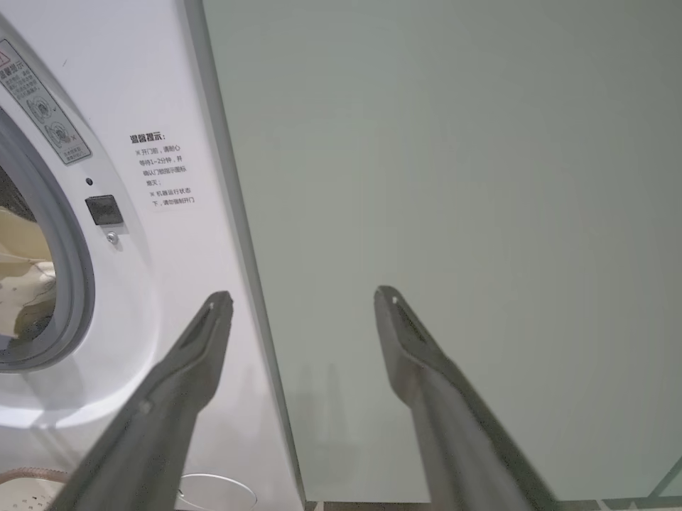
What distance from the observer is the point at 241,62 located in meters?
0.18

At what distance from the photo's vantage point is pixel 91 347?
0.32m

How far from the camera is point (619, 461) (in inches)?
15.68

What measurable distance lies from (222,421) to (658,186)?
40.7cm

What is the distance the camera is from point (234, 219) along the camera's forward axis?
233 millimetres

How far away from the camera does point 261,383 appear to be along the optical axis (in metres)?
0.32

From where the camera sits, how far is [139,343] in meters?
0.31

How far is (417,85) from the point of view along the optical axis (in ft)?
0.64

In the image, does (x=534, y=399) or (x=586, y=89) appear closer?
(x=586, y=89)

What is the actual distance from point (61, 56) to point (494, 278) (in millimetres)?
310

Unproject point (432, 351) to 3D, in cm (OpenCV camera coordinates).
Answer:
(2.1, 2.3, 8.4)

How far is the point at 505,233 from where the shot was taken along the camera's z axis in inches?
9.66

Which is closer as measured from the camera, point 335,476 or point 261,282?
point 261,282

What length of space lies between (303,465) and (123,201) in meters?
0.34

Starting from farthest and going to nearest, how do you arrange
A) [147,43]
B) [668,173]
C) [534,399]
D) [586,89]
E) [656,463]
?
[656,463]
[534,399]
[668,173]
[586,89]
[147,43]

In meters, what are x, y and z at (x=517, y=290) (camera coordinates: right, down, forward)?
(0.130, 0.026, 0.270)

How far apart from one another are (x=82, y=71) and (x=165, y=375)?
0.665 feet

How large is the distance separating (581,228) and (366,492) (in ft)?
1.25

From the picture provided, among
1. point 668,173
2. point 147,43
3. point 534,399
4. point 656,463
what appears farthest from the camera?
point 656,463

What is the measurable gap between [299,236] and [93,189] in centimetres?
15.7

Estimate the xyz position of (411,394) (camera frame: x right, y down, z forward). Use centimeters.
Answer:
(1.6, 3.3, 8.3)

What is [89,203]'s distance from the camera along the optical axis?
23.9 centimetres
